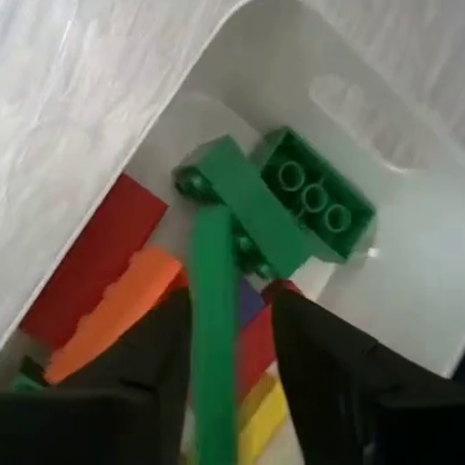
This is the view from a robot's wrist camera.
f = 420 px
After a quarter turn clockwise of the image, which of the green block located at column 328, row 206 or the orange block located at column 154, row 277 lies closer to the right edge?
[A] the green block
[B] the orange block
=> A
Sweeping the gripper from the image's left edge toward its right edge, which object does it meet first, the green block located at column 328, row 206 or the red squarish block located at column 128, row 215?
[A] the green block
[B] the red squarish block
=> B
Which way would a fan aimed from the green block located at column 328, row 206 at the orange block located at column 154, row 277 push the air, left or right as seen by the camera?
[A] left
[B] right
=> A
